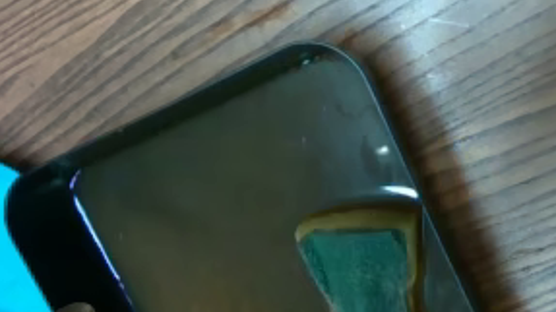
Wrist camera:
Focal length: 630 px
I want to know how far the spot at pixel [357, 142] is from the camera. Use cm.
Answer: 28.6
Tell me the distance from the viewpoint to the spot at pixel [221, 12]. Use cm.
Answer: 29.5
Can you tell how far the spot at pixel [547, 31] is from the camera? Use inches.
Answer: 9.6
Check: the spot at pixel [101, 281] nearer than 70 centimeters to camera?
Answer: Yes
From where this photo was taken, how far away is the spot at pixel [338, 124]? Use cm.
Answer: 28.7
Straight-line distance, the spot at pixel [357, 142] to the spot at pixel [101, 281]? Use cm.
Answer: 15.4
